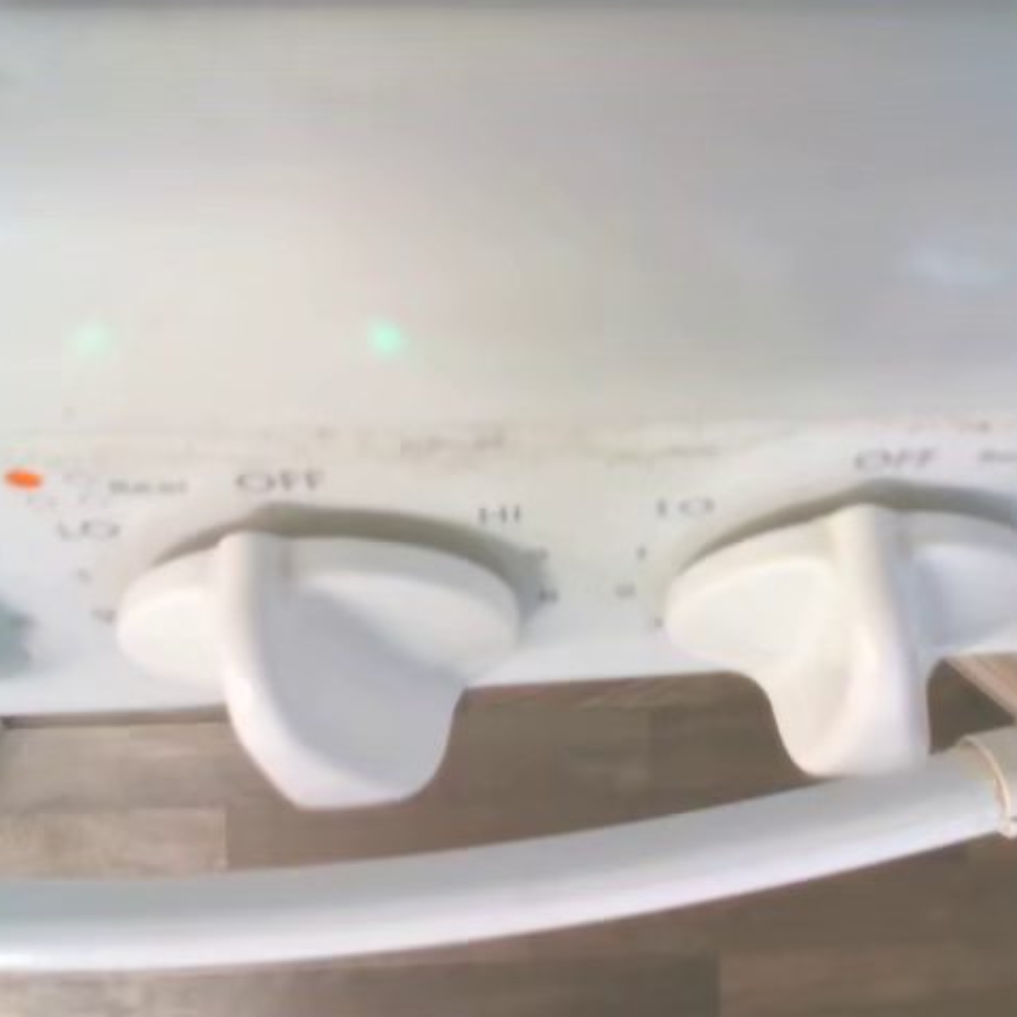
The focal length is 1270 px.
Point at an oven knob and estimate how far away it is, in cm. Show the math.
Location: (342, 647)
Edge pixels: (243, 742), (369, 541)
Size in pixels = √((369 - 243)² + (742 - 541)²) = 237 px
True size ≈ 2.6 cm
Depth = focal length · true size / size in pixels = 1270 · 2.6 / 237 = 13.9 cm
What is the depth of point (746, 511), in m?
0.15
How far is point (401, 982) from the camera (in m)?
1.02
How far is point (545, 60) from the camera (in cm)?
10.9
